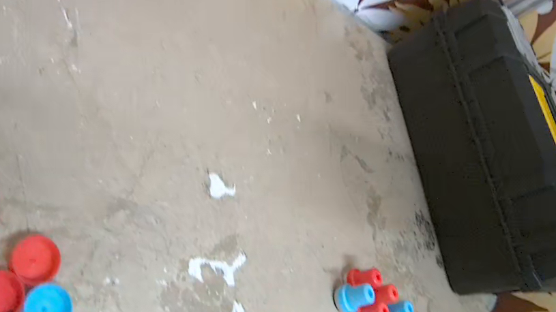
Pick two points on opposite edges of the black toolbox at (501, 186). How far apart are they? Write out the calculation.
Actual span ~ 40.3 cm
Edges: (439, 12), (539, 289)
Span in pixels = sqrt((539 - 439)**2 + (289 - 12)**2) = 294 px
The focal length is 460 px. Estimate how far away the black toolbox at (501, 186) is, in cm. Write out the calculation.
Depth = focal length * actual span / span in pixels = 460 * 40.3 / 294 = 63.1 cm
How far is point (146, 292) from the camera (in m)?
0.309
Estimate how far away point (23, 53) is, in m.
0.305
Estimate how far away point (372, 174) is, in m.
0.602
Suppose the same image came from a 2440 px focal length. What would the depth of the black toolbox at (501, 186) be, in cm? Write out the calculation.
Depth = focal length * actual span / span in pixels = 2440 * 40.3 / 294 = 334.5 cm
